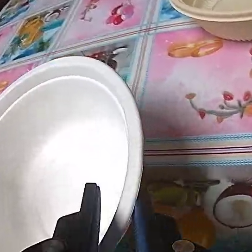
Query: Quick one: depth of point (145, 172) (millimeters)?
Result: Depth: 212 millimeters.
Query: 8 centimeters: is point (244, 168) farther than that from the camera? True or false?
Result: True
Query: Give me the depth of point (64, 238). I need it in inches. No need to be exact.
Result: About 3 inches.
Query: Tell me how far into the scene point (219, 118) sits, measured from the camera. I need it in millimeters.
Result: I'd estimate 209 millimeters.
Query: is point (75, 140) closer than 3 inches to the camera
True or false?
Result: False
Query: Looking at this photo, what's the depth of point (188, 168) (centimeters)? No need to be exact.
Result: It's 20 centimeters away.
